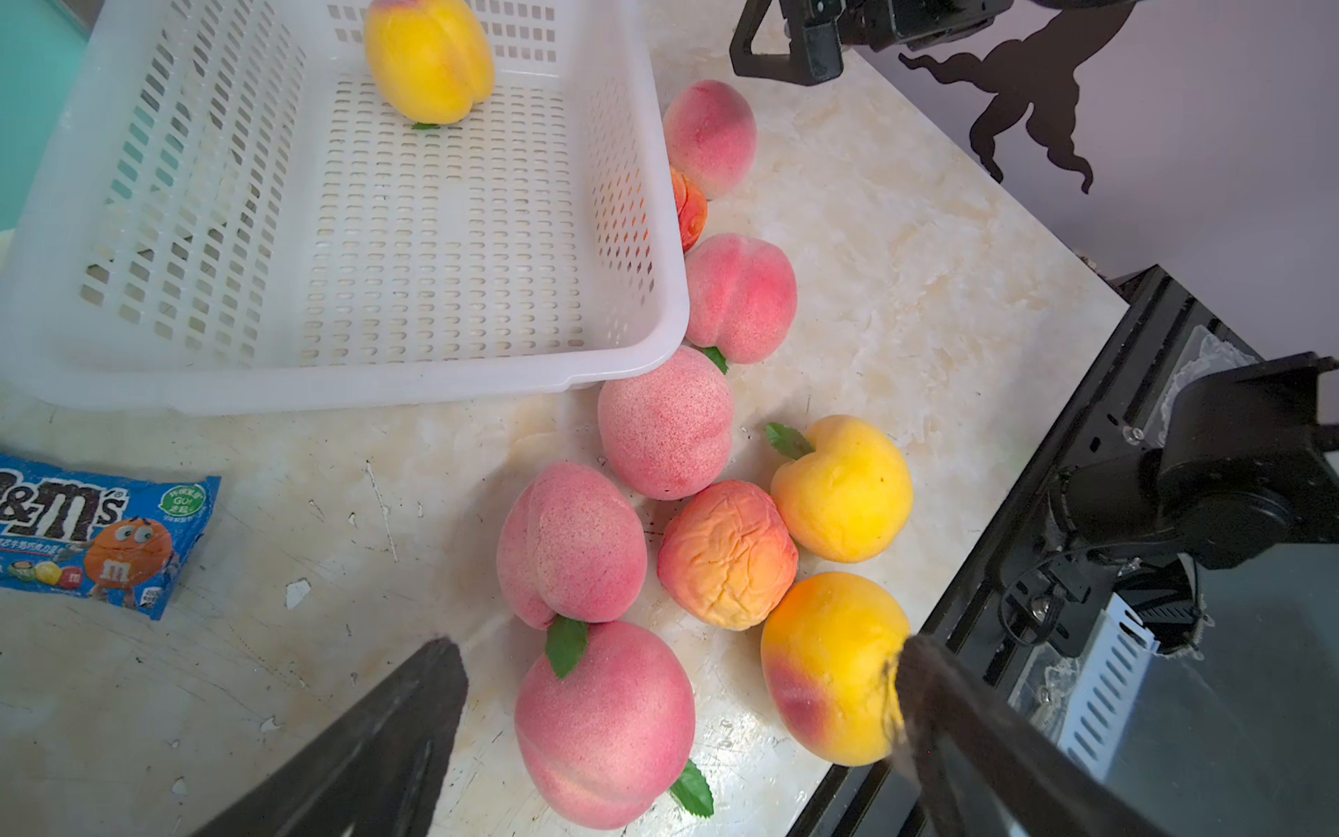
Next, the distance between the white basket at 267,251 and the fuzzy pink round peach at 574,542. Report lengths in inches. Leave out the unit.
Answer:
10
Width across the fuzzy pink round peach at 574,542, please. Report lengths in inches. Leave out the unit.
Answer:
3
Please check if the wrinkled orange peach at 727,559's width goes beyond 1.3 in.
Answer:
Yes.
Checking: how far is the fuzzy pink round peach at 574,542 from my camera right now (inches)? Leave out the unit.
Answer:
8
Estimate depth: the green leaf at 565,649. Report lengths in inches. Leave out the unit.
Answer:
8
From where this photo was taken, how far away is the wrinkled orange peach at 727,559 (inches)? Leave out the unit.
Answer:
9
